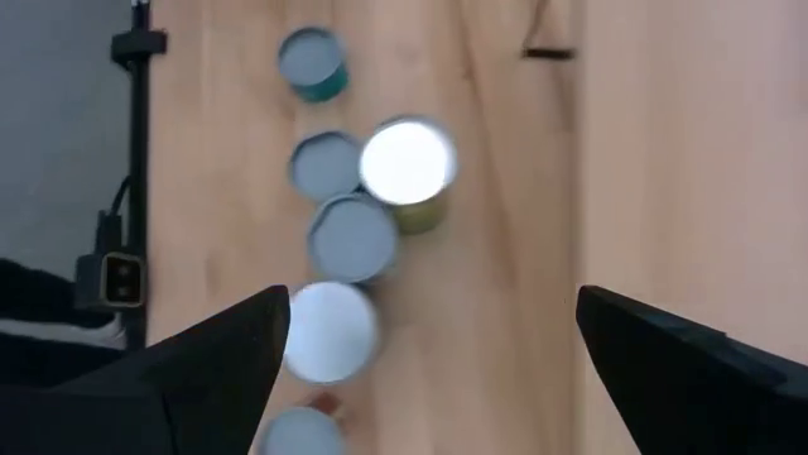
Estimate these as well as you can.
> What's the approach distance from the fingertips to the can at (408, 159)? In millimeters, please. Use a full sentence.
The along-axis distance from the fingertips to the can at (408, 159) works out to 190mm.
